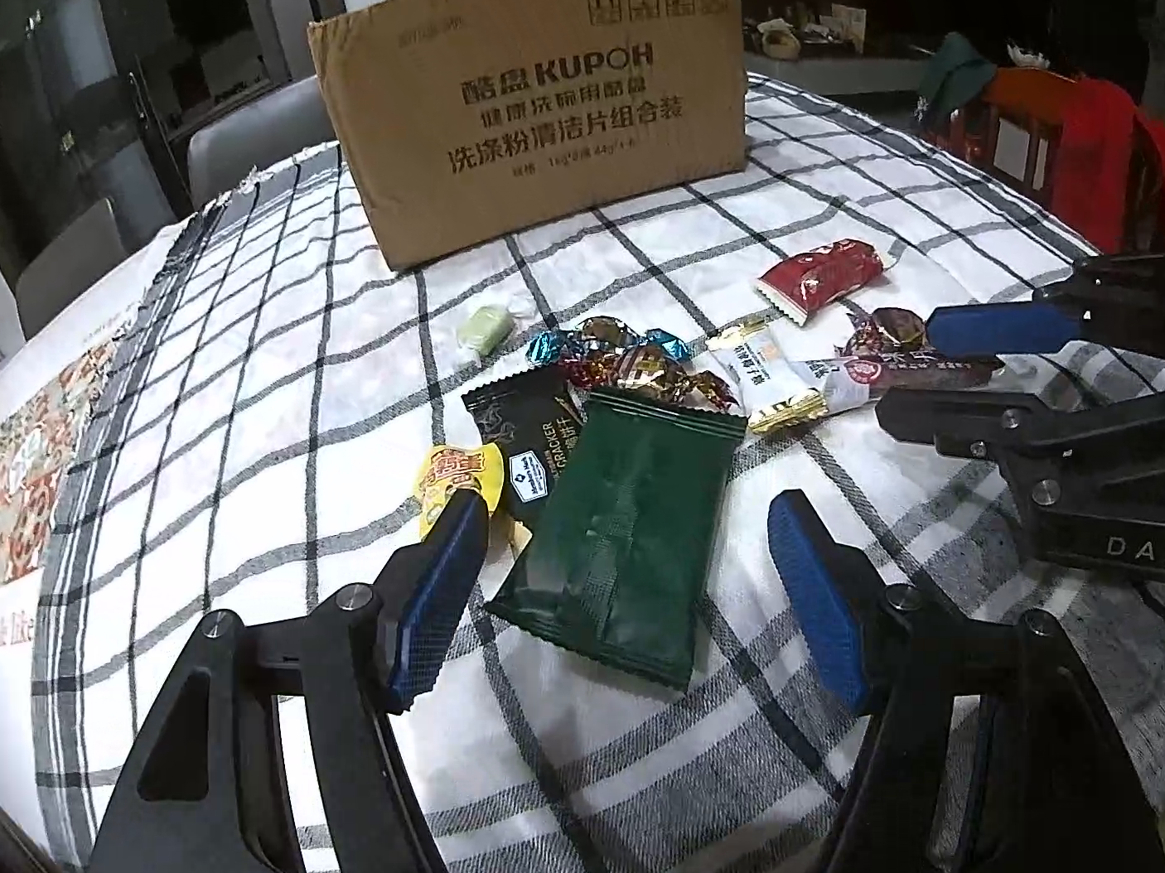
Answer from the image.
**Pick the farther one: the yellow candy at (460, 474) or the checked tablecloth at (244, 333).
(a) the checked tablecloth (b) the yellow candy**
a

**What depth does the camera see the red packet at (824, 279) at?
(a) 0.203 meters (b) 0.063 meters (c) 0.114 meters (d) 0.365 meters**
a

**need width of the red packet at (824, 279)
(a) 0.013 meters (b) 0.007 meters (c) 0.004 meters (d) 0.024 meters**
d

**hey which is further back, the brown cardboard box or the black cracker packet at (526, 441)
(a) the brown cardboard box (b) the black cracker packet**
a

